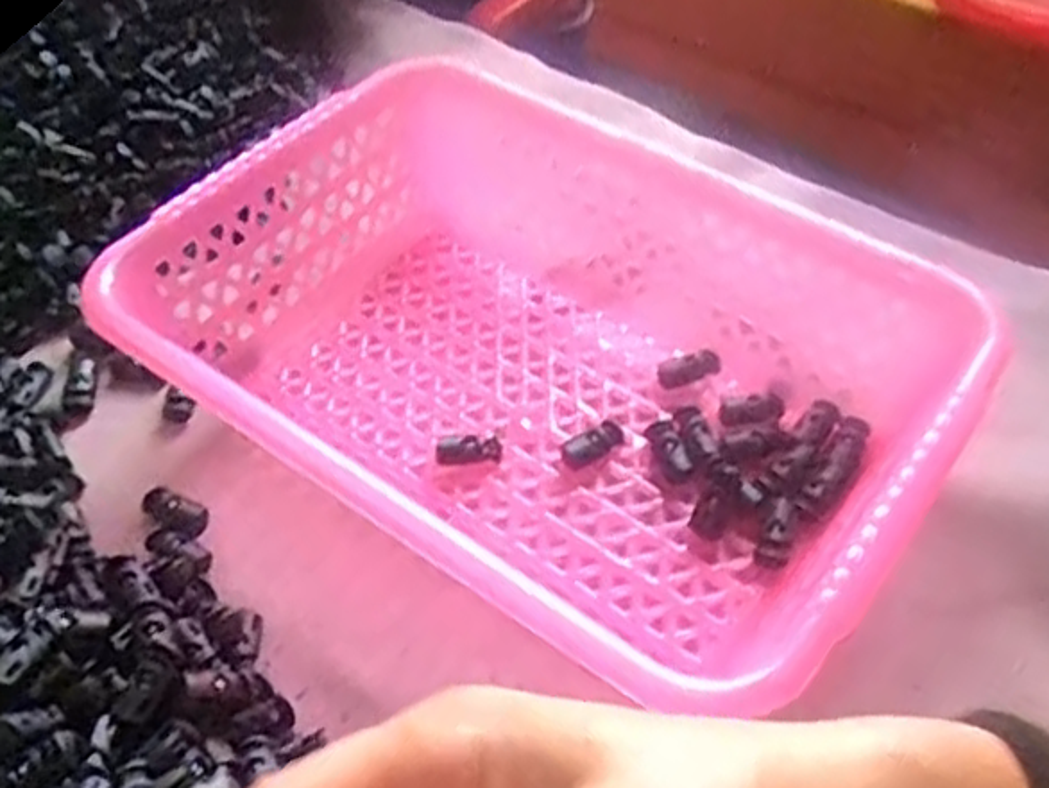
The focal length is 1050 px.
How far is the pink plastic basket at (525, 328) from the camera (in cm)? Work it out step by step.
Opposite edges: (197, 181), (852, 626)
Physical size ~ 31.7 cm
Apparent size = sqrt((852 - 197)**2 + (626 - 181)**2) = 792 px
Depth = focal length * physical size / apparent size = 1050 * 31.7 / 792 = 42.0 cm
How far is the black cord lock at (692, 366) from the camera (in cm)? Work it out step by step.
Opposite edges: (656, 377), (720, 358)
Physical size ~ 2.9 cm
Apparent size = sqrt((720 - 656)**2 + (377 - 358)**2) = 67 px
Depth = focal length * physical size / apparent size = 1050 * 2.9 / 67 = 45.4 cm
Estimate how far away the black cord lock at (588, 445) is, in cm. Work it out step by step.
Opposite edges: (561, 461), (622, 430)
Physical size ~ 2.9 cm
Apparent size = sqrt((622 - 561)**2 + (461 - 430)**2) = 68 px
Depth = focal length * physical size / apparent size = 1050 * 2.9 / 68 = 44.8 cm
